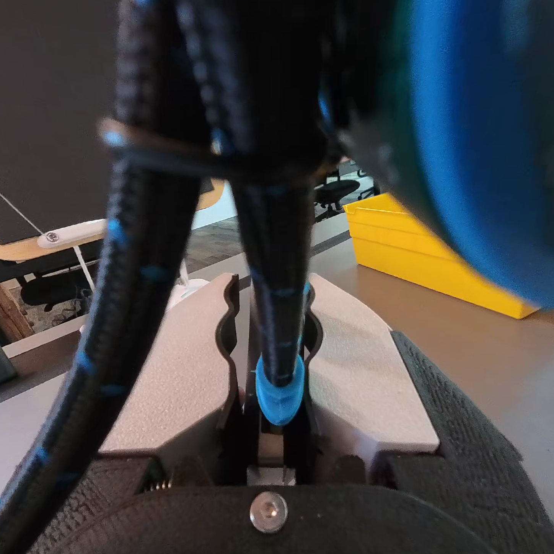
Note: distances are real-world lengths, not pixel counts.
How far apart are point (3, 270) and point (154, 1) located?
1.797m

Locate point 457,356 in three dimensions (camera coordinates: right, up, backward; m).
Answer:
(0.169, -0.077, -0.288)

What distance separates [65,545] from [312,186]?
6.5 cm

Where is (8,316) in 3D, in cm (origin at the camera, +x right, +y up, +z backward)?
(-191.5, -29.6, -214.7)

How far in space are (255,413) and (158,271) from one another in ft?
0.216

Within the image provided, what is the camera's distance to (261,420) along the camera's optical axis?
0.091 m

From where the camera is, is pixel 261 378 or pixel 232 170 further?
pixel 261 378

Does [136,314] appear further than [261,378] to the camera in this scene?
No

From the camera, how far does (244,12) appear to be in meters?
0.033

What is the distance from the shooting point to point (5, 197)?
1.160 feet

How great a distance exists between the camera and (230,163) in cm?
3.9

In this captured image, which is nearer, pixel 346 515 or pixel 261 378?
pixel 346 515

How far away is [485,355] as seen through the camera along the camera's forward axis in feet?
0.928

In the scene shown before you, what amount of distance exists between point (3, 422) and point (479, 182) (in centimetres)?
45.1

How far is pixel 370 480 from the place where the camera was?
0.063 metres

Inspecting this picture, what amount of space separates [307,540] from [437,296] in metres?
0.407

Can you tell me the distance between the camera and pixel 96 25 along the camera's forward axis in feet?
1.416

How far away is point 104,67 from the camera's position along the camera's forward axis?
0.431m

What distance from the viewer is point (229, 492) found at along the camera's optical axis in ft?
0.161

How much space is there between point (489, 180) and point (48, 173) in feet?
1.541

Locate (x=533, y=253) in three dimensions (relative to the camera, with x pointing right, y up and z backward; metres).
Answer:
(0.030, 0.003, -0.037)
